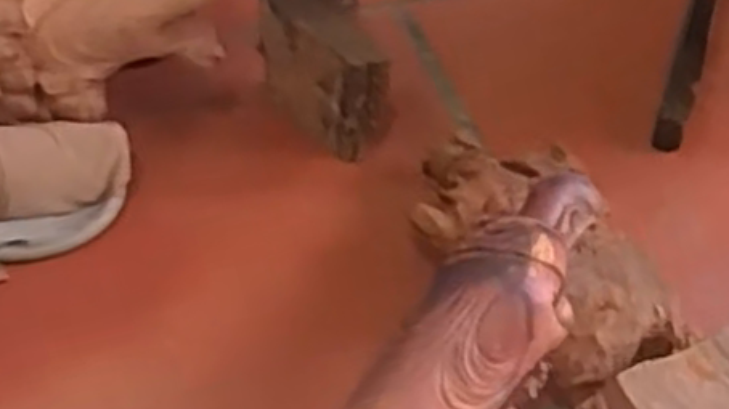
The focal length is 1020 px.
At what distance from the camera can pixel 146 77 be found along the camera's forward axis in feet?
3.298

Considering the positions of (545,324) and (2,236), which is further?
(2,236)

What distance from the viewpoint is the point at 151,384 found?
0.821 m

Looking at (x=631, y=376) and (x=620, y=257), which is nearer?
(x=631, y=376)

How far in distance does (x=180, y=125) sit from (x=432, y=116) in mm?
233

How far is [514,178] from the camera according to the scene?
0.834m

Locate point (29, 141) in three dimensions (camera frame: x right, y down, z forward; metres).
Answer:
(-0.267, -0.049, 0.848)

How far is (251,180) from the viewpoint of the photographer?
3.076 ft

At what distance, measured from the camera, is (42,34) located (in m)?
0.825

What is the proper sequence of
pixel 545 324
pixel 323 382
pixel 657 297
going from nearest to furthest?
pixel 545 324 < pixel 657 297 < pixel 323 382

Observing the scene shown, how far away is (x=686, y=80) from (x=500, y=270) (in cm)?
41.7

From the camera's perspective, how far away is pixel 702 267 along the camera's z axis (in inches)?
35.04

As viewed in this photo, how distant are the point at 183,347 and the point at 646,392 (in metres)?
0.376

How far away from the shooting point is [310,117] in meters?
0.957

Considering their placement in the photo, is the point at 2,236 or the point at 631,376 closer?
the point at 631,376

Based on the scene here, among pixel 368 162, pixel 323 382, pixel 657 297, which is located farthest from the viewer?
pixel 368 162

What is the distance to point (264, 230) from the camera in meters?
0.909

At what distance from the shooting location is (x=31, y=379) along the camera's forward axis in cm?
80.9

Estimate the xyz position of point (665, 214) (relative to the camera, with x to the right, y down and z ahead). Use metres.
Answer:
(0.274, 0.008, 0.916)

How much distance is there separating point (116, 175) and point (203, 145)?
0.338 ft

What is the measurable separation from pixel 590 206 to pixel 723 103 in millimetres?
352

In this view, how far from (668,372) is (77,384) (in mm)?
453

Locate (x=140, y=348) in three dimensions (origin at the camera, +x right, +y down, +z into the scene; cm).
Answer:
(-18.1, 11.8, 84.0)
